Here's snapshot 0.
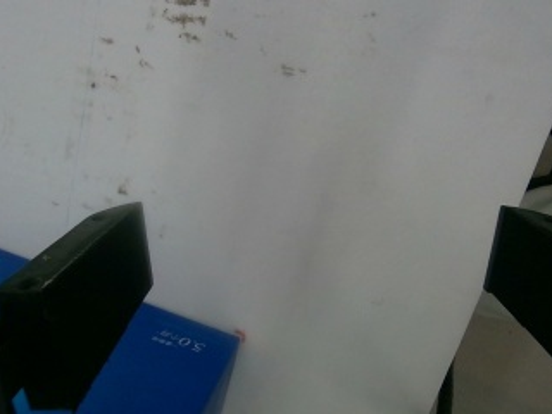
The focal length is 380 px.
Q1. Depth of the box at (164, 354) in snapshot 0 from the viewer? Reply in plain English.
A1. Roughly 234mm from the viewpoint.

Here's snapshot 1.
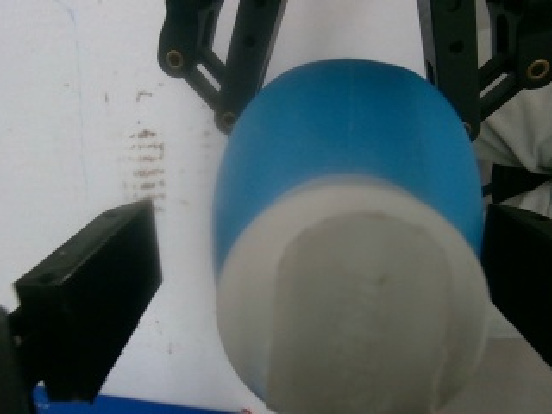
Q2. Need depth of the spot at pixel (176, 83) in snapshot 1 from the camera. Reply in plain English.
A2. Maybe 316mm.

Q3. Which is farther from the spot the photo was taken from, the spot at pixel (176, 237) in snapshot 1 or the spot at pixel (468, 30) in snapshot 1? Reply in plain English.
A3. The spot at pixel (176, 237) in snapshot 1 sits farther back.

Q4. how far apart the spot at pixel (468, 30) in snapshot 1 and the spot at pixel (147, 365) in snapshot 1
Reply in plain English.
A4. Estimated: 378mm.

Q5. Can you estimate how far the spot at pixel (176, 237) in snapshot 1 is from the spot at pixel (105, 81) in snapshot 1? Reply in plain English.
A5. Best guess: 148mm.

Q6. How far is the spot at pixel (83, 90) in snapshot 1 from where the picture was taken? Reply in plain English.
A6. Depth: 329mm.

